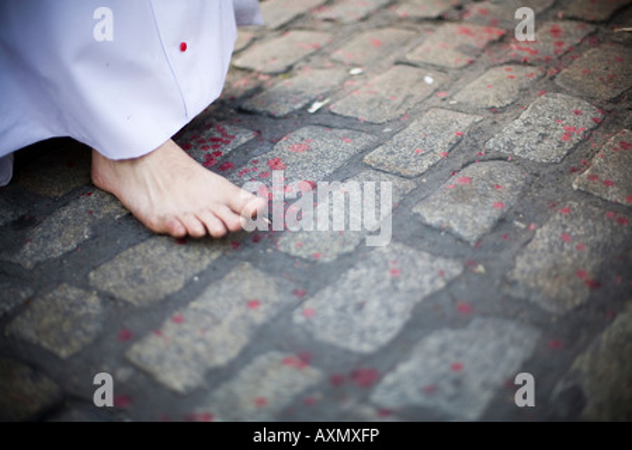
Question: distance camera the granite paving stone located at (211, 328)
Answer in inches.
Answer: 35.2 inches

